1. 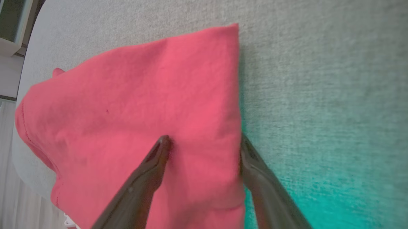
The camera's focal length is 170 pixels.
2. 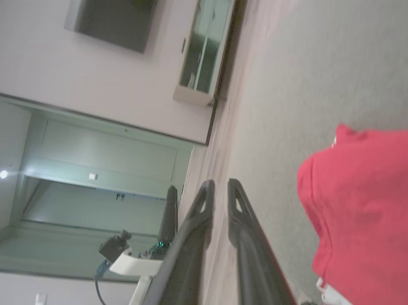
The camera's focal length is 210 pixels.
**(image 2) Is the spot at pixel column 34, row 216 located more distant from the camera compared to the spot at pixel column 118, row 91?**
yes

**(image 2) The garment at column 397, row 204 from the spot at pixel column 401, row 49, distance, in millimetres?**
approx. 141 mm

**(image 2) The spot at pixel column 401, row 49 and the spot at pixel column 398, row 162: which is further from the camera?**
the spot at pixel column 401, row 49

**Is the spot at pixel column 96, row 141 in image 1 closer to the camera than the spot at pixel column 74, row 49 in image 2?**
yes

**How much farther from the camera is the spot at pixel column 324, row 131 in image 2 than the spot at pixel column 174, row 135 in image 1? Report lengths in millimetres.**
140 mm

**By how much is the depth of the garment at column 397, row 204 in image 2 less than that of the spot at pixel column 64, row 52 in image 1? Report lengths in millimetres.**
101 mm

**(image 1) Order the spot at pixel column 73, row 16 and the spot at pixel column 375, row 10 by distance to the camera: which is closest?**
the spot at pixel column 375, row 10

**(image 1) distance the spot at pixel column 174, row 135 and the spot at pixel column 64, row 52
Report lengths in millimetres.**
approx. 237 mm

